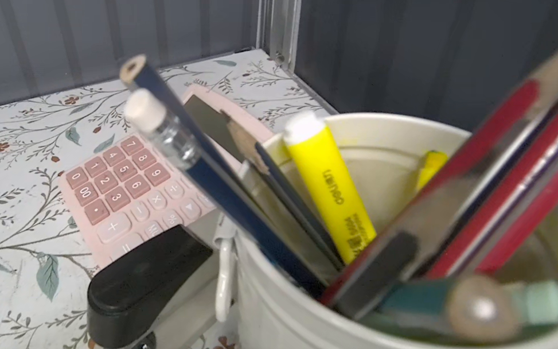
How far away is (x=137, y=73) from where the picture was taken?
7.4cm

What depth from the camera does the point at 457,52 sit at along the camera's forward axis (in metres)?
0.328

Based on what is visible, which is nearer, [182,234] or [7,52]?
[182,234]

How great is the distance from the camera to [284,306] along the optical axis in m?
0.115

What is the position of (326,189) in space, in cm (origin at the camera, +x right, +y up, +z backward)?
(1.5, -0.5, -15.3)

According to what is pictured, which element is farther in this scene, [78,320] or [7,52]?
[7,52]

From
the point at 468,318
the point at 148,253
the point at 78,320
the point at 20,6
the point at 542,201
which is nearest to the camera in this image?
the point at 468,318

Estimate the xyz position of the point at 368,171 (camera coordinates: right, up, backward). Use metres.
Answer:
(0.034, 0.001, -0.183)

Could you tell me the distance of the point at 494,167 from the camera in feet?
0.356

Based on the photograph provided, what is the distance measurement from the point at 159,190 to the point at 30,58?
0.275 meters

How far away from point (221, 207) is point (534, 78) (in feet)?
0.230

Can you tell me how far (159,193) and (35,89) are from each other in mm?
282

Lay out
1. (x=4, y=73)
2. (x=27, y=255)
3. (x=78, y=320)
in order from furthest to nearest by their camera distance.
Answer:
1. (x=4, y=73)
2. (x=27, y=255)
3. (x=78, y=320)

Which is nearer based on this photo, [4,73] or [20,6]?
[20,6]

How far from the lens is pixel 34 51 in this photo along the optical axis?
38.7cm

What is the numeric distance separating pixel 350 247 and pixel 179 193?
135 millimetres

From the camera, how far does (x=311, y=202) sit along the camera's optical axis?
0.160m

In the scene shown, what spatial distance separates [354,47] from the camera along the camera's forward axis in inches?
16.52

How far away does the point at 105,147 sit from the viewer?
1.075 ft

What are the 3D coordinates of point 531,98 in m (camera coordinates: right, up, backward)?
(0.049, 0.015, -0.101)

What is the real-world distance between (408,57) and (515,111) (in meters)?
0.279

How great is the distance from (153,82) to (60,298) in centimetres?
19.9

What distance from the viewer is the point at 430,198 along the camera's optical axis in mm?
115
